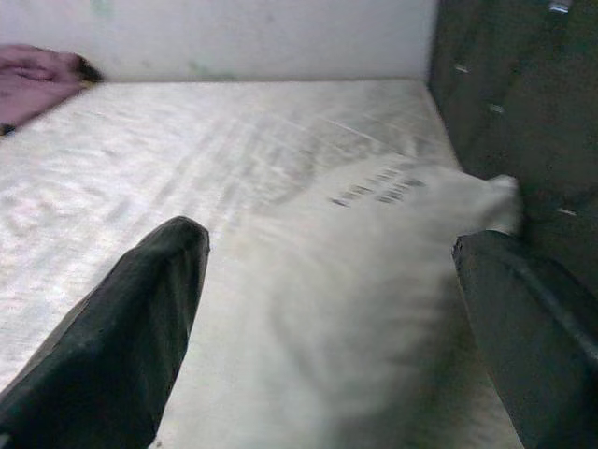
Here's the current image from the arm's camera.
What's the z-distance of point column 412, row 296 from the camera? -> The estimated depth of point column 412, row 296 from the camera is 39.4 cm.
What's the z-distance of point column 514, row 399 from the camera? -> The estimated depth of point column 514, row 399 from the camera is 7.7 cm.
What's the z-distance of point column 394, row 175 from the camera? -> The estimated depth of point column 394, row 175 from the camera is 54.3 cm.
What's the z-distance of point column 365, row 210 from the camera? -> The estimated depth of point column 365, row 210 from the camera is 47.2 cm.
What's the z-distance of point column 228, row 135 from the camera? -> The estimated depth of point column 228, row 135 from the camera is 104.0 cm.
What's the z-distance of point column 237, row 391 from the camera? -> The estimated depth of point column 237, row 391 from the camera is 31.5 cm.
Point column 164, row 243 is less than 16 cm from camera, true? Write 1 for yes and 0 for no. -> 1
Point column 412, row 296 and point column 164, row 243: distance? -> Taking depth into account, point column 412, row 296 and point column 164, row 243 are 35.3 cm apart.
